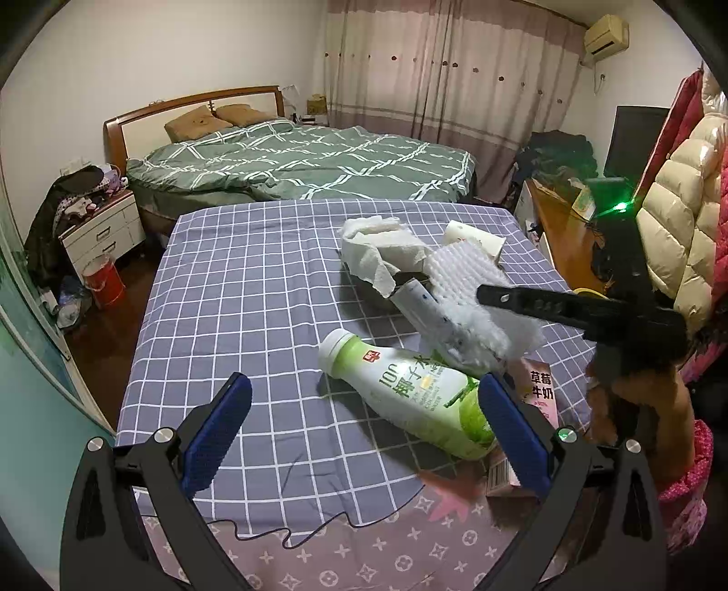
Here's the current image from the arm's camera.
The real-world distance between the pink milk carton at (x=541, y=390) and the wooden desk at (x=559, y=237) is approximately 1141 millimetres.
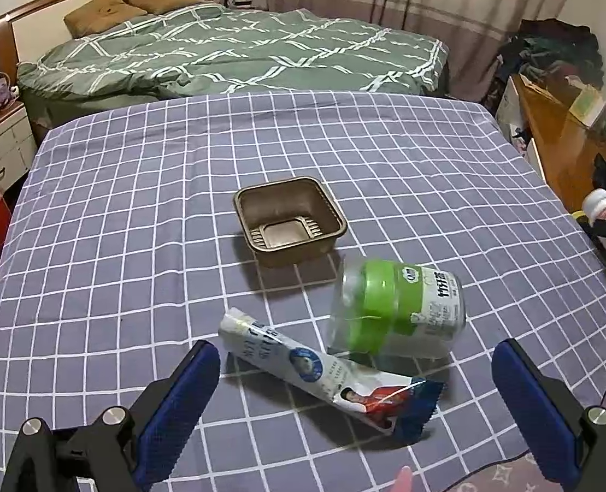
The real-world distance between the checked purple bedspread at (x=135, y=232) and the brown tray at (x=289, y=220) is approximately 131 millimetres.
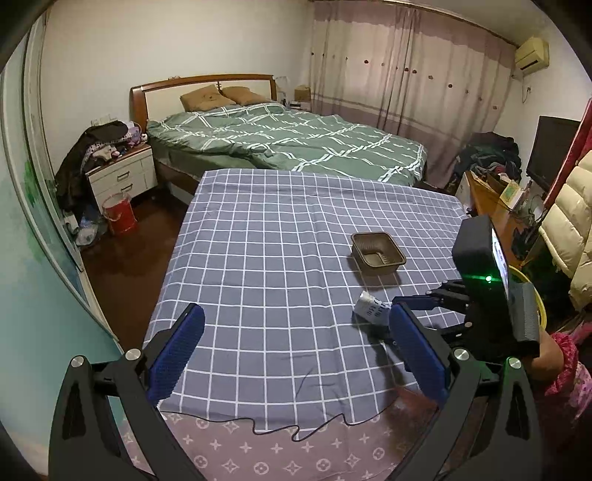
The real-world distance between the green quilt at (x=296, y=140) and the white nightstand at (x=121, y=173) is approximately 1347 millimetres.
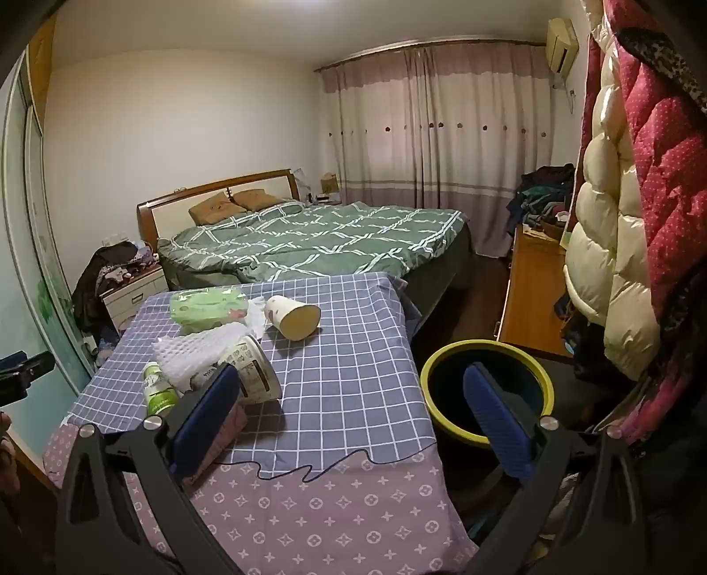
The real-world distance between the spot at pixel (x=209, y=168) and the spot at pixel (x=370, y=496) is approximately 2947 millimetres.
